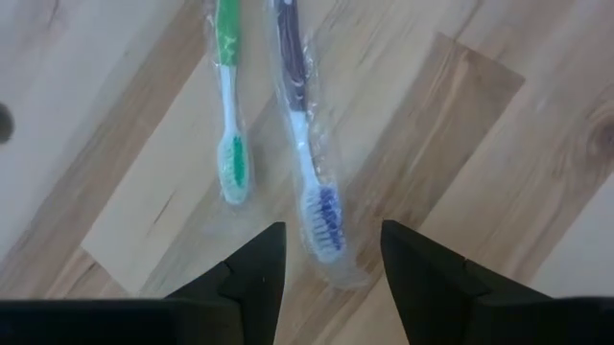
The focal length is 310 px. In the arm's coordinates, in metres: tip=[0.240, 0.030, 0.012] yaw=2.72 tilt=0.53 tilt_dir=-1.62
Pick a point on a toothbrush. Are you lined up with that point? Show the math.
Toothbrush: at (320, 204)
Spot straight below the gripper: (341, 228)
Error right in the picture ≈ -0.008 m
Error up in the picture ≈ 0.010 m
Picture right, in the arm's axes = (cos(yaw), sin(yaw)) = (cos(2.72), sin(2.72)) = (-0.912, 0.409)
Picture up, in the arm's axes = (-sin(yaw), cos(yaw)) = (-0.409, -0.912)
Move = error right * picture right + error up * picture up = -0.008 * (-0.912, 0.409) + 0.010 * (-0.409, -0.912) = (0.003, -0.012) m
Target = tip + move = (0.240, 0.030) + (0.003, -0.012) = (0.243, 0.018) m
Length of the move = sqrt(0.003^2 + (-0.012)^2) = 0.012 m
Lined up (within 0.02 m)? 0.012 < 0.02, so yes
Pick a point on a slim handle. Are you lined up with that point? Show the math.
Slim handle: at (293, 73)
Spot straight below the gripper: (341, 228)
Error right in the picture ≈ -0.021 m
Error up in the picture ≈ 0.068 m
Picture right, in the arm's axes = (cos(yaw), sin(yaw)) = (cos(2.72), sin(2.72)) = (-0.912, 0.409)
Picture up, in the arm's axes = (-sin(yaw), cos(yaw)) = (-0.409, -0.912)
Move = error right * picture right + error up * picture up = -0.021 * (-0.912, 0.409) + 0.068 * (-0.409, -0.912) = (-0.009, -0.071) m
Target = tip + move = (0.240, 0.030) + (-0.009, -0.071) = (0.231, -0.041) m
Length of the move = sqrt((-0.009)^2 + (-0.071)^2) = 0.072 m
Lined up (within 0.02 m)? 0.072 >= 0.02, so no
